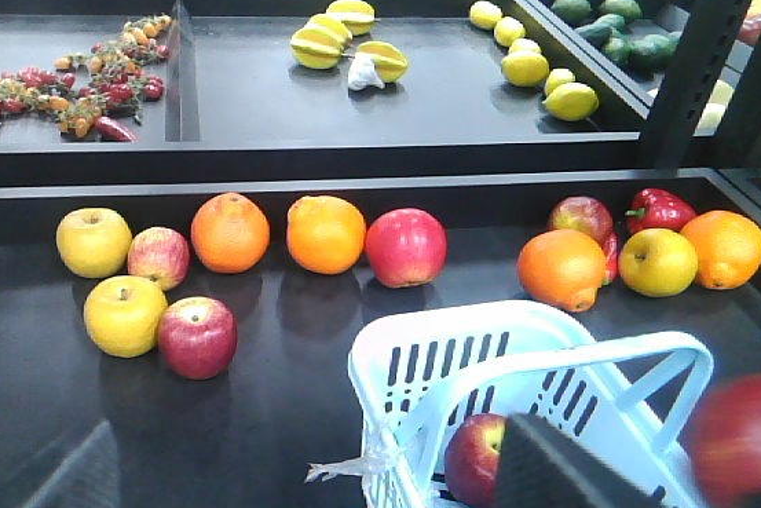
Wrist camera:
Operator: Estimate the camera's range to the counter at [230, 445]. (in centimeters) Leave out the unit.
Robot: 61.8
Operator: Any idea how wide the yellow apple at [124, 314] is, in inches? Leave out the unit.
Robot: 2.9
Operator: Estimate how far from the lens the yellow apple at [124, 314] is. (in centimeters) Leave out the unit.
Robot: 65.8
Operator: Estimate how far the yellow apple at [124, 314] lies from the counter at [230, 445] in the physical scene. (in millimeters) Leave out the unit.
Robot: 164
